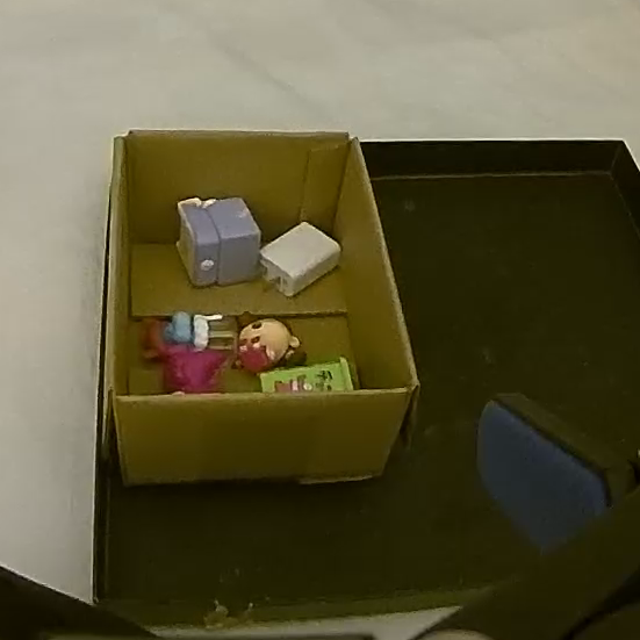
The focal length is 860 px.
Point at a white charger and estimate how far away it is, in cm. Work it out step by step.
Pixel: (299, 261)
Opposite edges: (265, 280), (330, 237)
Size in the image = sqrt((330 - 265)^2 + (280 - 237)^2) = 78 px
Real size ≈ 5.2 cm
Depth = focal length * real size / size in the image = 860 * 5.2 / 78 = 57.3 cm
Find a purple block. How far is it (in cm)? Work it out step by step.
Pixel: (217, 242)
Opposite edges: (218, 198), (221, 285)
Size in the image = sqrt((221 - 218)^2 + (285 - 198)^2) = 87 px
Real size ≈ 5.5 cm
Depth = focal length * real size / size in the image = 860 * 5.5 / 87 = 54.4 cm
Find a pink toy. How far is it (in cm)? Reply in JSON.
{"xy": [186, 358], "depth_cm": 47.4}
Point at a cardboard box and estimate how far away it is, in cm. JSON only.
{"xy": [256, 422], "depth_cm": 40.4}
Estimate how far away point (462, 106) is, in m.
0.74
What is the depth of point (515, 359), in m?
0.53
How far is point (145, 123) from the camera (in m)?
0.72
